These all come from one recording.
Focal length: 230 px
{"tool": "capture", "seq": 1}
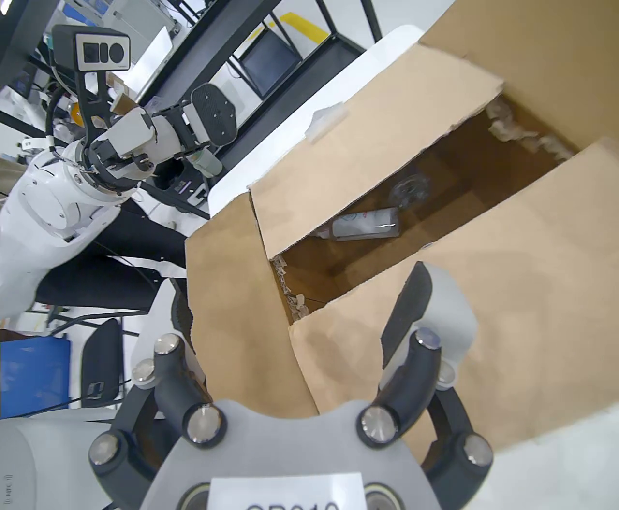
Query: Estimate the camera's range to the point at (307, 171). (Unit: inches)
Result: 9.7 in
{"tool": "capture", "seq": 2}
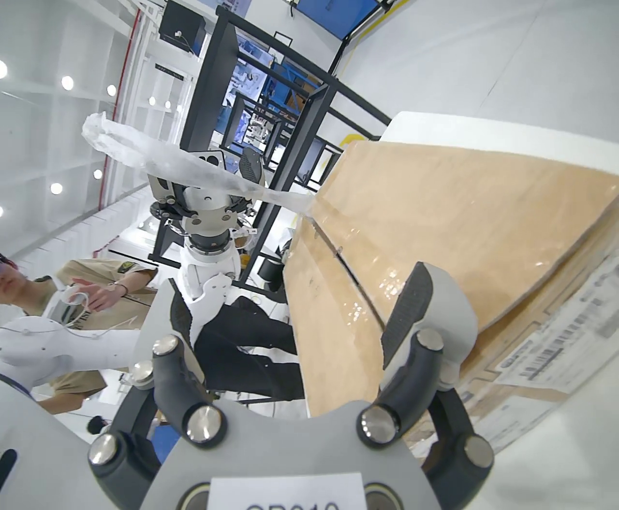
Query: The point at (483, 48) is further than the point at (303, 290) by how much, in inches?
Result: 33.2 in
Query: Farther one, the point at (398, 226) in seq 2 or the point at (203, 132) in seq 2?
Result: the point at (203, 132) in seq 2
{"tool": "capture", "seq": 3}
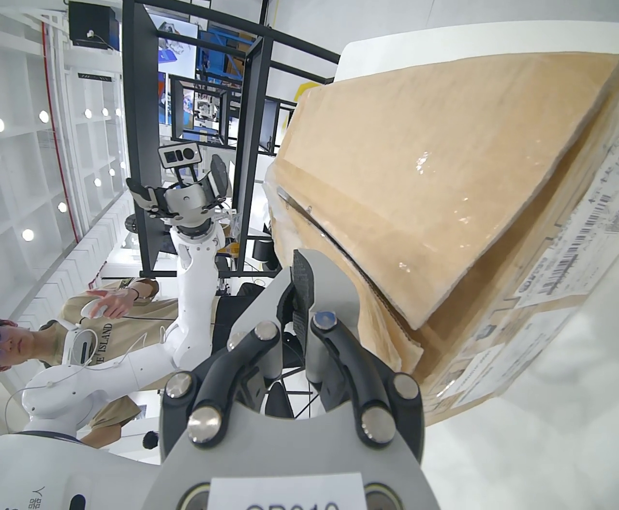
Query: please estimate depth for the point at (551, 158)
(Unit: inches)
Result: 2.9 in
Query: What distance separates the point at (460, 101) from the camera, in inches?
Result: 4.0 in
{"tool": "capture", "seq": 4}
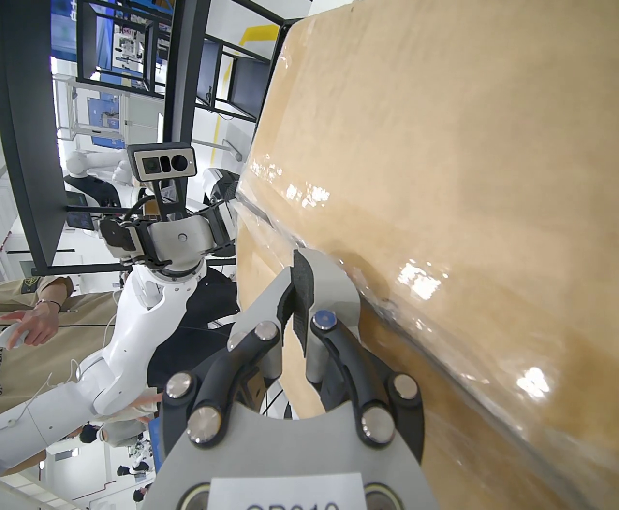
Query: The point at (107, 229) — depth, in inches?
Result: 6.5 in
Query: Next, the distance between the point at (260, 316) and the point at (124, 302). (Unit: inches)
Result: 16.1 in
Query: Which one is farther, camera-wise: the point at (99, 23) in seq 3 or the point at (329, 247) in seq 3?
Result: the point at (99, 23) in seq 3
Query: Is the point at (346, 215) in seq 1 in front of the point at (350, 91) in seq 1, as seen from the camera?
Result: yes
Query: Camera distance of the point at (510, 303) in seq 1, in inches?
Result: 5.0 in
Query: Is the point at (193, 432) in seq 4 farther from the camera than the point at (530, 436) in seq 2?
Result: no
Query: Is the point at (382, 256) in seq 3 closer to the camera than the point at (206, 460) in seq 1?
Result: no
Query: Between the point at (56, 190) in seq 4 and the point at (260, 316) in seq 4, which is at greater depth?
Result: the point at (56, 190) in seq 4
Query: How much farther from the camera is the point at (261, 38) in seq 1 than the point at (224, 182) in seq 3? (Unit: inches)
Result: 44.2 in
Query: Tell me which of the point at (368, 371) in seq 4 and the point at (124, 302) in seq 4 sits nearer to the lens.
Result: the point at (368, 371) in seq 4
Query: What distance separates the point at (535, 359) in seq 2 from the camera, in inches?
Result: 4.6 in
